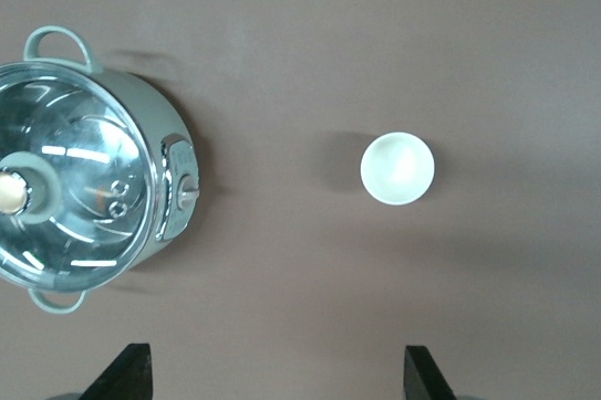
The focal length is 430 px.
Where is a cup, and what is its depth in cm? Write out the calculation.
Position in the image: (397, 160)
Edge pixels: (361, 168), (434, 168)
Size in pixels = 434 − 361 = 73 px
Real size ≈ 7.7 cm
Distance from the camera = focal length × real size ÷ size in pixels = 430 × 7.7 ÷ 73 = 45.4 cm
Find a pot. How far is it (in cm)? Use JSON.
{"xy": [73, 164], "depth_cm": 49.6}
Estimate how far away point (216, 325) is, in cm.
60.7
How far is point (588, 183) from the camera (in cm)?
51.8
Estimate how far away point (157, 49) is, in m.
0.53
